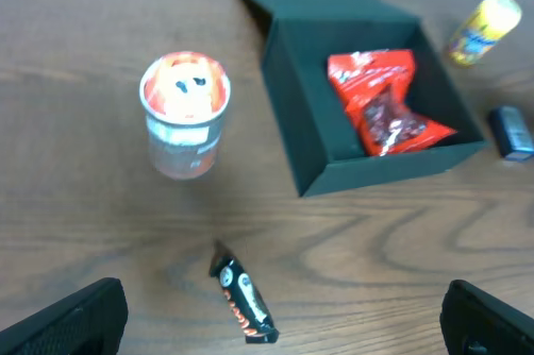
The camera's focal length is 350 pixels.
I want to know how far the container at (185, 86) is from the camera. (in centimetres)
About 27.8 cm.
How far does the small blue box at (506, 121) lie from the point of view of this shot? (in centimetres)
48.3 cm or so.
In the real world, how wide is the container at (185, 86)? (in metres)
Close to 0.059 m.
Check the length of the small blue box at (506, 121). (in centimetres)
About 8.1 cm.
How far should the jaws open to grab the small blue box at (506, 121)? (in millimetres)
Maybe 47 mm.
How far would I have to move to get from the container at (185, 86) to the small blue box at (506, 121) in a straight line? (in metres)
About 0.445 m, straight-line.
